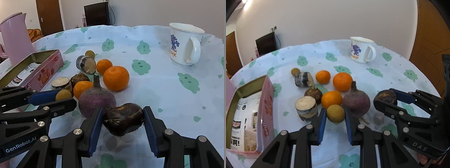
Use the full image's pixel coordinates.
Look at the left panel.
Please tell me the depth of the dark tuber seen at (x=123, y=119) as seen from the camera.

about 9.9 centimetres

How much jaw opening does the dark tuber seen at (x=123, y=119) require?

about 3.8 centimetres

